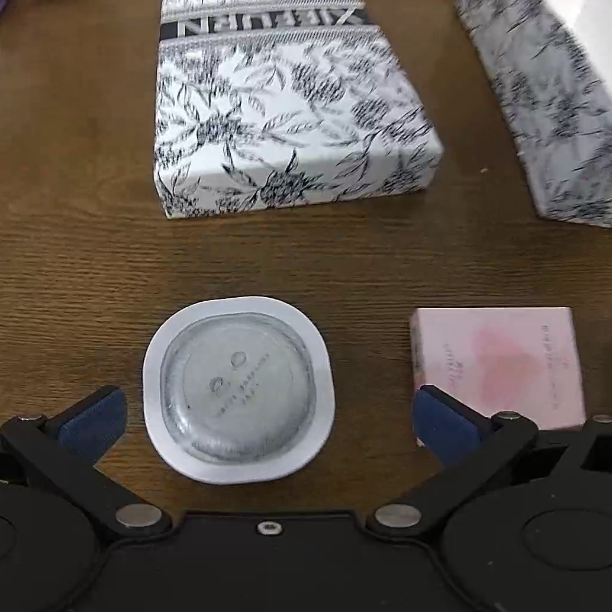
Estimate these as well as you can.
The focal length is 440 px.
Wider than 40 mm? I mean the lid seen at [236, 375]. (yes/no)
Yes.
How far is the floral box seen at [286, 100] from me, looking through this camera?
~238 mm.
